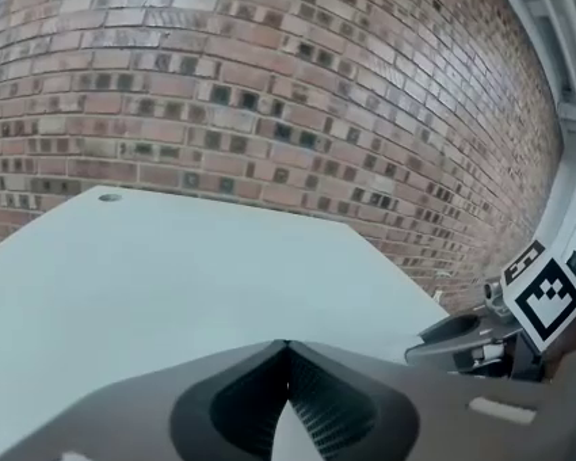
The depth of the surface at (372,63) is 51.7 centimeters.
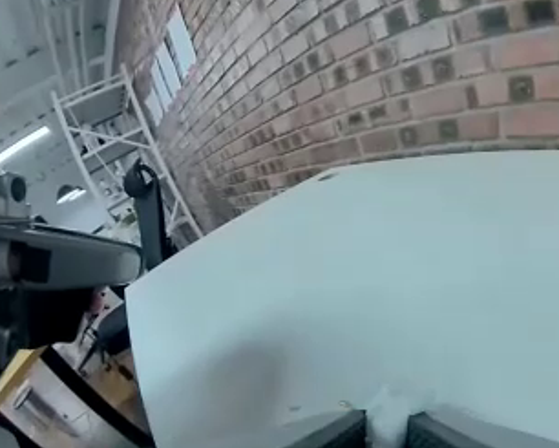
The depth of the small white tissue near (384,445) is 7.9 centimeters.
